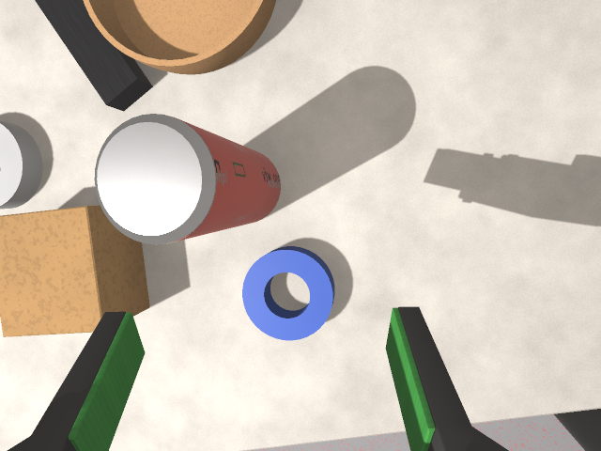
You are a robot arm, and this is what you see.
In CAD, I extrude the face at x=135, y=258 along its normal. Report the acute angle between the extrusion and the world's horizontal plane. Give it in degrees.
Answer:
0
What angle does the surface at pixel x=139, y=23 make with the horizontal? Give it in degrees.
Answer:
0
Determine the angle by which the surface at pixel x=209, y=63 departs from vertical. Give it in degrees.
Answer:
4
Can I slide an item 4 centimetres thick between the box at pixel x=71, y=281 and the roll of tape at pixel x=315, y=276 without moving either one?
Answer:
yes
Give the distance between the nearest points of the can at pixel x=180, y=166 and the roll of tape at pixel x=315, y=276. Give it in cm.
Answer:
2
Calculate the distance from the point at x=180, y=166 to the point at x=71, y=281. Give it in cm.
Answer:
15
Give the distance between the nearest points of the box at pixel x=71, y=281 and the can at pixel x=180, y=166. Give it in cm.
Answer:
6
